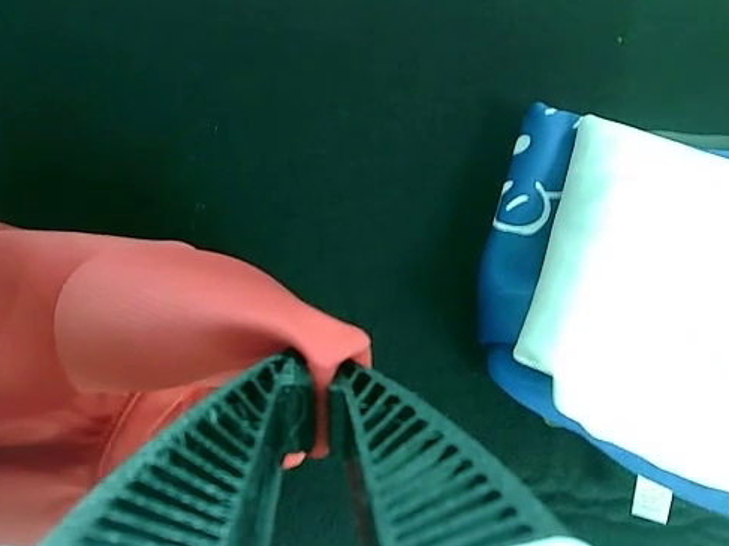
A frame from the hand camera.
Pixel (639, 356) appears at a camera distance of 0.24 m.
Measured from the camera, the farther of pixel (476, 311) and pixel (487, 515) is pixel (476, 311).
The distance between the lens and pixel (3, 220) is 0.31 m.
